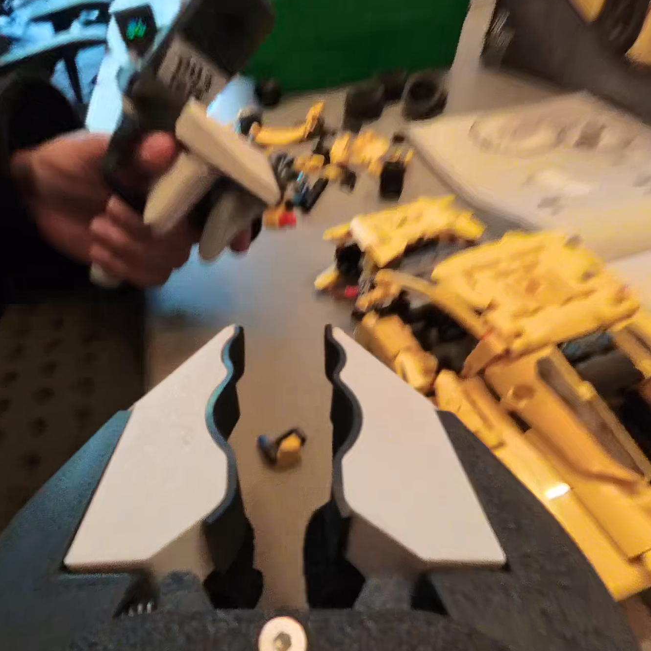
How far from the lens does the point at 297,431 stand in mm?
203

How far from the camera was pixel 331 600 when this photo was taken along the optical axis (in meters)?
0.153

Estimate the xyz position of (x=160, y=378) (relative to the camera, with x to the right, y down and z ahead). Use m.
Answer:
(-0.106, 0.035, 0.239)

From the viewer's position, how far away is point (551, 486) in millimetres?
143

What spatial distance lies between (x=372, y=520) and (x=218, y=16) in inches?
11.44

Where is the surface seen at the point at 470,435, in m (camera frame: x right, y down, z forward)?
(0.031, 0.025, 0.088)

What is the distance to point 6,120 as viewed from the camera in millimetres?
245

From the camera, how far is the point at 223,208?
0.226 metres

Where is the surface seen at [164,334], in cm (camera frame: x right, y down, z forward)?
(-11.3, 0.8, 26.7)

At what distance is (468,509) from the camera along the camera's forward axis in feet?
0.229

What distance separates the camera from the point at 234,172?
0.568 feet

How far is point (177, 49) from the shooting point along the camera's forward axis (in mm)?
255

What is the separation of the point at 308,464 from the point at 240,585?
6.4cm

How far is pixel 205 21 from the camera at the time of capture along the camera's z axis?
250mm
